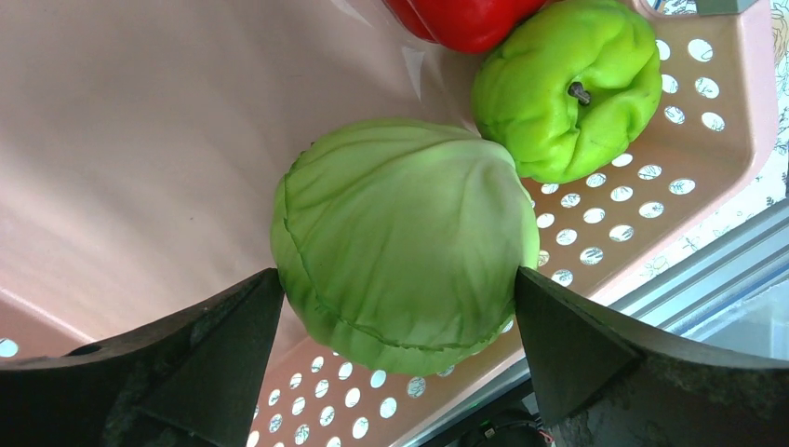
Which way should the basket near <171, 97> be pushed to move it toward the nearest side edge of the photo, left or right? Left.
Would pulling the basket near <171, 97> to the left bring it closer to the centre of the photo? No.
